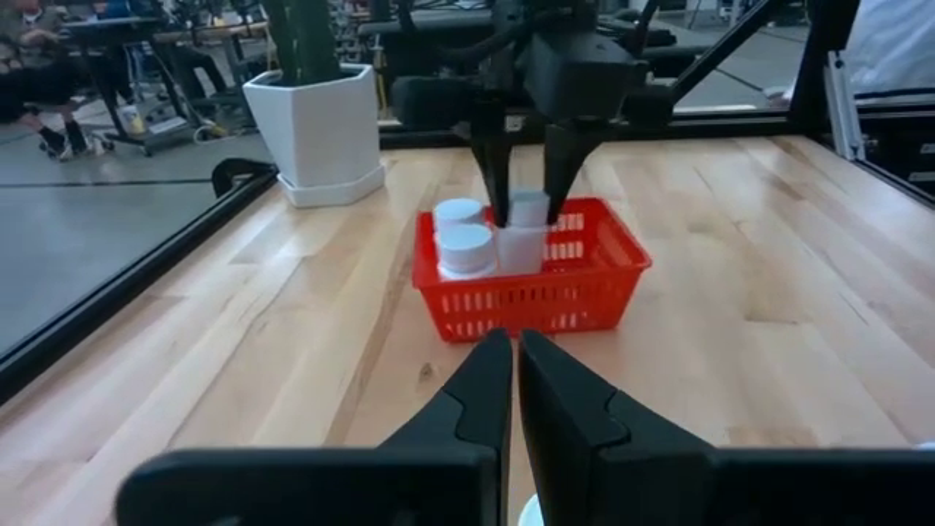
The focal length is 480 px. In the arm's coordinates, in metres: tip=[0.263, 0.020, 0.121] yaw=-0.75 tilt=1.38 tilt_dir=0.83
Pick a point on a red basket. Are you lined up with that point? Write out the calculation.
Red basket: at (570, 298)
Spot straight below the gripper: below the picture
Gap right in the picture ≈ 0.049 m
Gap up in the picture ≈ 0.177 m
Picture right, in the arm's axes = (cos(yaw), sin(yaw)) = (cos(-0.75), sin(-0.75)) = (0.732, -0.682)
Picture up, in the arm's axes = (-sin(yaw), cos(yaw)) = (0.682, 0.732)
Move = gap right × picture right + gap up × picture up = 0.049 × (0.732, -0.682) + 0.177 × (0.682, 0.732) = (0.157, 0.096) m
New position = tip + move = (0.263, 0.020) + (0.157, 0.096) = (0.420, 0.116) m
Length of the move = √(0.157² + 0.096²) = 0.184 m
Lined up (within 0.02 m)? 0.184 ≥ 0.02, so no
